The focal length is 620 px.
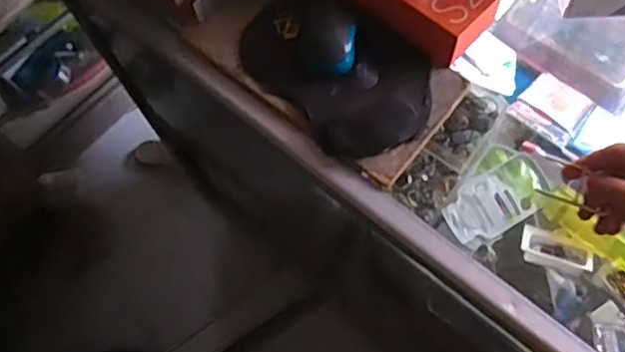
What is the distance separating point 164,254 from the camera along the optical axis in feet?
5.311

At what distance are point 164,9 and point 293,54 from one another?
0.152 metres

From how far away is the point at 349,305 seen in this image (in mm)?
1253

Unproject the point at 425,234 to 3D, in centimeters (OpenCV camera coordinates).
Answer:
(11.4, 5.8, 61.1)

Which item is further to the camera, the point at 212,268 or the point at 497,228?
the point at 212,268

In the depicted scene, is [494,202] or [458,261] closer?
[458,261]

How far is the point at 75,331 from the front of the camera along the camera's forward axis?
4.797ft

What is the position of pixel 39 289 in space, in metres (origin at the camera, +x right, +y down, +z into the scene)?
(-0.569, 0.240, 1.441)

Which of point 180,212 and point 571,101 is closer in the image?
point 571,101

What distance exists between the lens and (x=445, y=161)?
766 millimetres

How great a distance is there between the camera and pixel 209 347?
158.8cm

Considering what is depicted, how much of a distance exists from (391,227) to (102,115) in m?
1.199

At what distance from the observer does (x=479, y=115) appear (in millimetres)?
786

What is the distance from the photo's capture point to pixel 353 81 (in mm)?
682

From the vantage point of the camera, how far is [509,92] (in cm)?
101.1

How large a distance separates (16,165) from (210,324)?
0.569 meters

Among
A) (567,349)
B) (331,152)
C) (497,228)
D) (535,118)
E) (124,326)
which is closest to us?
(567,349)

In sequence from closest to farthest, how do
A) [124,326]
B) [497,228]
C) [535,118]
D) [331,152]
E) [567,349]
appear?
1. [567,349]
2. [331,152]
3. [497,228]
4. [535,118]
5. [124,326]

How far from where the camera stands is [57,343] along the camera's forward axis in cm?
143.1

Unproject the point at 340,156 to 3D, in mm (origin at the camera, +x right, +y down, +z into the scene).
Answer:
(32, -21, 654)

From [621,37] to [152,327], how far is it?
1.212 m

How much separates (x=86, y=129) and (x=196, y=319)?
53.7 centimetres

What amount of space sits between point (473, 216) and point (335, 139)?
22.3 centimetres
